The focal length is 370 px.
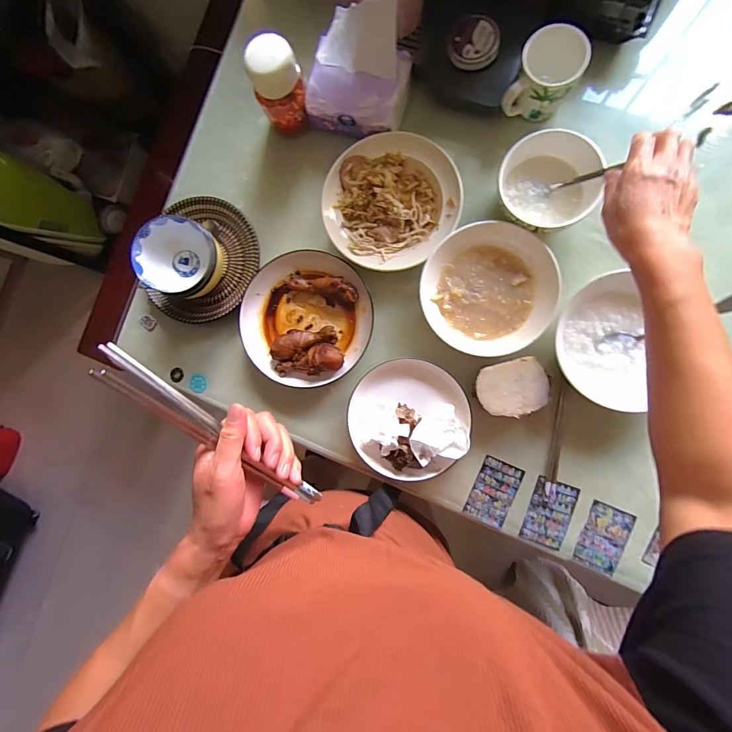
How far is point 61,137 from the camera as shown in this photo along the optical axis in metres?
1.255

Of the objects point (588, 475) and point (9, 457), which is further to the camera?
point (9, 457)

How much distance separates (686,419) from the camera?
1.030ft

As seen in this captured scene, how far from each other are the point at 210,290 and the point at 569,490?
61.7 centimetres

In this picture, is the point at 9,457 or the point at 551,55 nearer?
the point at 551,55

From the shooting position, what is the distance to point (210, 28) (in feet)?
3.389

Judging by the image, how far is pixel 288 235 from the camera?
594mm

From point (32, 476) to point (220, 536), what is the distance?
1.801 metres

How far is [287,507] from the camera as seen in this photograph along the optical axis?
19.09 inches

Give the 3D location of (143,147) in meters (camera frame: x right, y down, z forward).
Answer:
(-0.854, -0.838, 1.436)

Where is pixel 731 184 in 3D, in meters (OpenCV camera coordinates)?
(0.510, -0.254, 0.523)

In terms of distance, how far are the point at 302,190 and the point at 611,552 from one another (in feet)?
2.335

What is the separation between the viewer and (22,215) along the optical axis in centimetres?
122.8

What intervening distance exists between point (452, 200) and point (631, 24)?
1.117 feet

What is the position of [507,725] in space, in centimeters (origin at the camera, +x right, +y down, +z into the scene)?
(7.1, 17.9, 18.7)

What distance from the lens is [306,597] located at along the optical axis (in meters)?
0.251

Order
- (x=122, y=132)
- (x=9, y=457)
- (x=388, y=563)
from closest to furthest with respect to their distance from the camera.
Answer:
1. (x=388, y=563)
2. (x=122, y=132)
3. (x=9, y=457)

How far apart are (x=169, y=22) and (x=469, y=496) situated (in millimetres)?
1754

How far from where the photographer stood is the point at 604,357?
51.1 centimetres

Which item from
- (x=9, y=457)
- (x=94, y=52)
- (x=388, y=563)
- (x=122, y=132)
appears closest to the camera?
(x=388, y=563)

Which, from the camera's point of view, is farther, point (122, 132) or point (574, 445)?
point (122, 132)

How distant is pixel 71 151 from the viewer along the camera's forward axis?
1292mm

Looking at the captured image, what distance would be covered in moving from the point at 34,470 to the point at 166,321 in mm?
1504
